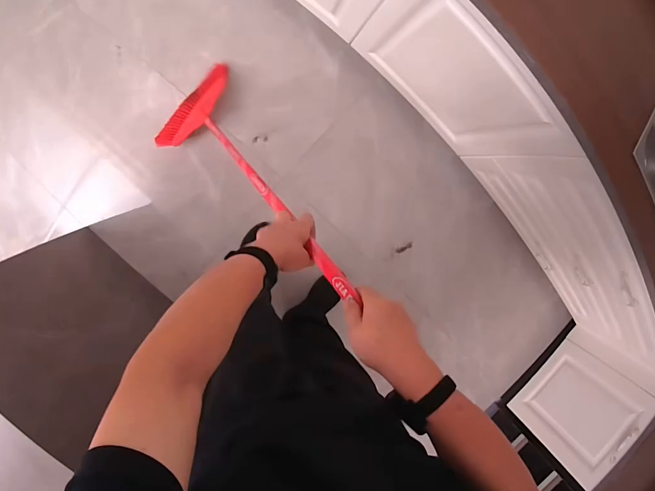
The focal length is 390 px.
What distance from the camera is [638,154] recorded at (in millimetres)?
627

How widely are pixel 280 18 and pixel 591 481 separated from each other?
6.391ft

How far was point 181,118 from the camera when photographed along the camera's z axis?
46.14 inches

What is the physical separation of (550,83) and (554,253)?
2.698 ft

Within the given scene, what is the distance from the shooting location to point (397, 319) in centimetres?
47.2

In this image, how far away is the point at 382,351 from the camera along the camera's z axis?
0.43 meters

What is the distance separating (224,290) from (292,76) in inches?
41.30

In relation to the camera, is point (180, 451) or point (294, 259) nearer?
point (180, 451)

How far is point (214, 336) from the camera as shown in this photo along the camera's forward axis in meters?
0.38

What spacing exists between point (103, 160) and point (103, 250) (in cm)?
33.1

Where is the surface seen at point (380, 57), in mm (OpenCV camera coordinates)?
(173, -577, 1104)

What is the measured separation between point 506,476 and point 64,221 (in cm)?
150.0

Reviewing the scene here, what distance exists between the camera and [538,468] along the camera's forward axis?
114.7 centimetres

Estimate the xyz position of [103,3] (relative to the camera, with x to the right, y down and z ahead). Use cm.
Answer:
(-80.7, -92.5, 108.3)

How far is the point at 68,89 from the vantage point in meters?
1.12

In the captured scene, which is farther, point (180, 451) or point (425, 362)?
point (425, 362)

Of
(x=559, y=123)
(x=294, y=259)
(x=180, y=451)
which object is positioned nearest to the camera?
(x=180, y=451)

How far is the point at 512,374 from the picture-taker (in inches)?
66.70

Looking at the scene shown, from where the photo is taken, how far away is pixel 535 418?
1392mm

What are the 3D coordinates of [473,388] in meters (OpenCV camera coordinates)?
(0.682, 0.647, 1.634)

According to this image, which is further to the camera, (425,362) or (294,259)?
(294,259)

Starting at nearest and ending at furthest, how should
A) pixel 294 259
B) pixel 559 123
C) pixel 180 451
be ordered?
pixel 180 451 < pixel 294 259 < pixel 559 123

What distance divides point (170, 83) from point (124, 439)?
48.78 inches
